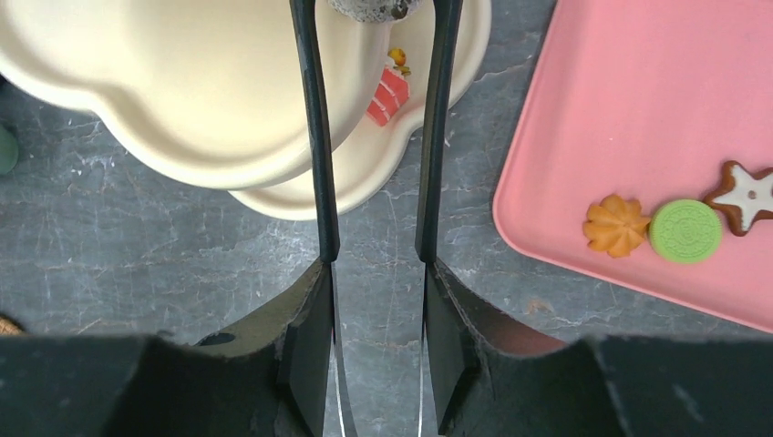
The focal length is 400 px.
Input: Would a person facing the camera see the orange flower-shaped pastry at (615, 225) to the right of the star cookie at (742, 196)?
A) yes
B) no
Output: A
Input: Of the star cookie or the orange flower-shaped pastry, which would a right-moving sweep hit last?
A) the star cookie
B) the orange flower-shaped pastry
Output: A
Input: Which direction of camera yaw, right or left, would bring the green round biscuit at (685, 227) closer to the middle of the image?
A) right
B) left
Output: A
